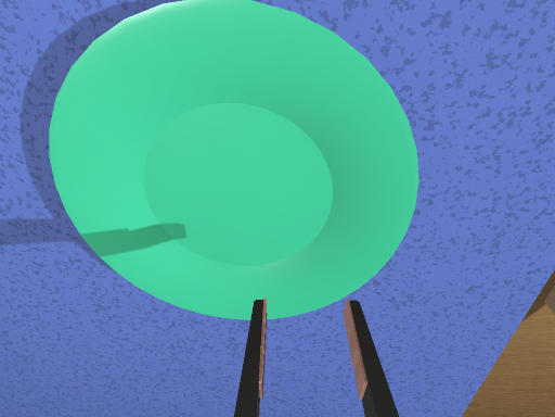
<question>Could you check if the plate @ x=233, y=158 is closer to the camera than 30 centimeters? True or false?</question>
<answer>True.</answer>
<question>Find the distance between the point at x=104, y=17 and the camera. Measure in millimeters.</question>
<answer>Depth: 120 millimeters.</answer>
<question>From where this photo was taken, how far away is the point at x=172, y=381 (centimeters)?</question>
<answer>I'd estimate 27.9 centimeters.</answer>
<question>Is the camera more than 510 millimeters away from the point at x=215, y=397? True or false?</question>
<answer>False.</answer>
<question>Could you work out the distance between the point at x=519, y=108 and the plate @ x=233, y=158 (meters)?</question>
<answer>Just about 0.127 meters.</answer>
